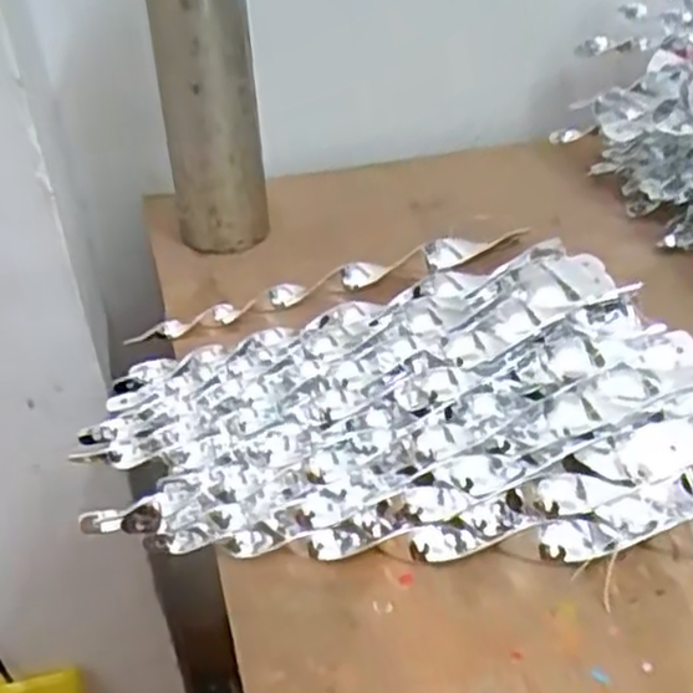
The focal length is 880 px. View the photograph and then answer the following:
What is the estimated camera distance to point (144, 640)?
0.886 meters

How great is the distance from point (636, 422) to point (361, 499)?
137mm

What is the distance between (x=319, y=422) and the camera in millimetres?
450

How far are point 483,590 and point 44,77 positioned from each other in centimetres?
59.4

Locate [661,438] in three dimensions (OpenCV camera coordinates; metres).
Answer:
(0.150, 0.044, 0.417)

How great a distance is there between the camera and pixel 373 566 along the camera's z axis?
40.0 centimetres

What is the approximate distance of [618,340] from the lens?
47.4 centimetres

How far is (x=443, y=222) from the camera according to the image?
0.710 m

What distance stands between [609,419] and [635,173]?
33.9 cm

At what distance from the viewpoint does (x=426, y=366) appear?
456mm

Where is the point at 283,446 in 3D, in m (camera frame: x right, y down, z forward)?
(-0.032, 0.050, 0.440)

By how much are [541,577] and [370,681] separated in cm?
9.2

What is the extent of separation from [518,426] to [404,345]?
0.284 ft

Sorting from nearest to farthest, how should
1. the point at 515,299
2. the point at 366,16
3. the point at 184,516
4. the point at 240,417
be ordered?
the point at 184,516
the point at 240,417
the point at 515,299
the point at 366,16

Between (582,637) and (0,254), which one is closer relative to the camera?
(582,637)

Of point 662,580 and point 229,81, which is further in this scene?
point 229,81

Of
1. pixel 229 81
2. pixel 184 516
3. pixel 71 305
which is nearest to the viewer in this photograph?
pixel 184 516

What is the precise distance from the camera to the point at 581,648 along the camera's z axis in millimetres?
361

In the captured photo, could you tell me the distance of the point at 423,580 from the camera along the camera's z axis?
1.296ft

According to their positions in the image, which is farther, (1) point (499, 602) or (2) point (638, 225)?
(2) point (638, 225)

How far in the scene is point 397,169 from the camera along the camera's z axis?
0.755 metres

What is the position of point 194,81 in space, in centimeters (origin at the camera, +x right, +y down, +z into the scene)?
(-9.8, -17.0, 57.7)

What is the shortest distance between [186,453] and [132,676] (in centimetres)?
57.5
